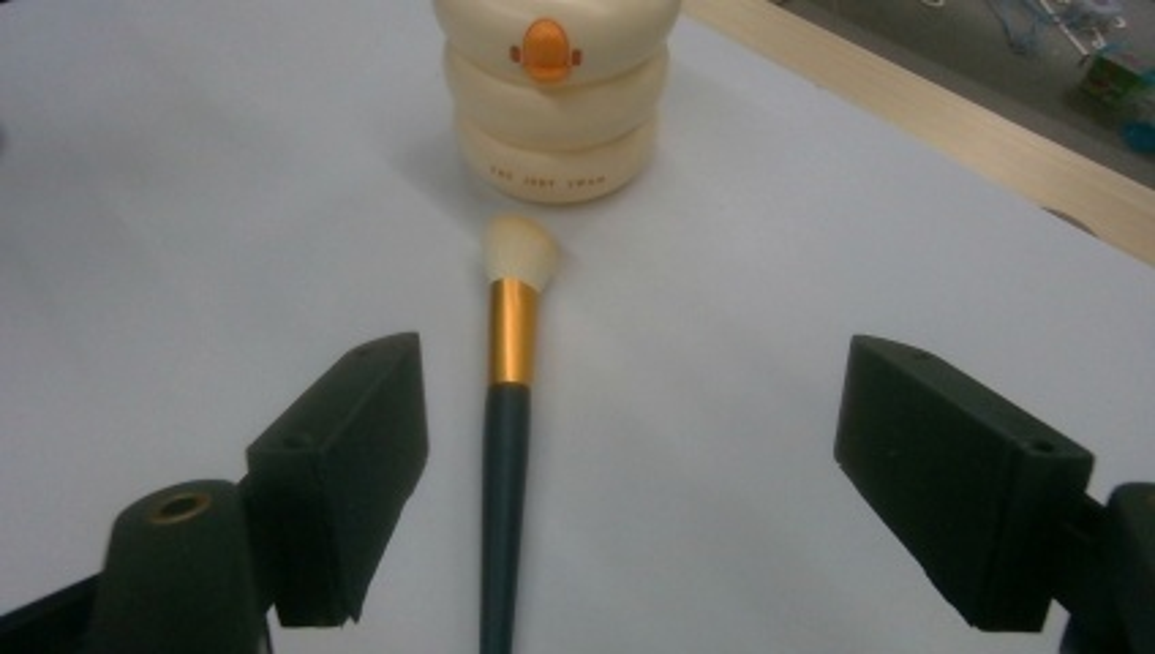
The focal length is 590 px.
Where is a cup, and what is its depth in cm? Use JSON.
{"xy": [551, 94], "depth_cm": 23.5}
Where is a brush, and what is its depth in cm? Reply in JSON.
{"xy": [510, 410], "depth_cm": 21.1}
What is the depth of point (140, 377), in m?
0.23
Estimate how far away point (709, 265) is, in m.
0.27
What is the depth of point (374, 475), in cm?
7.8
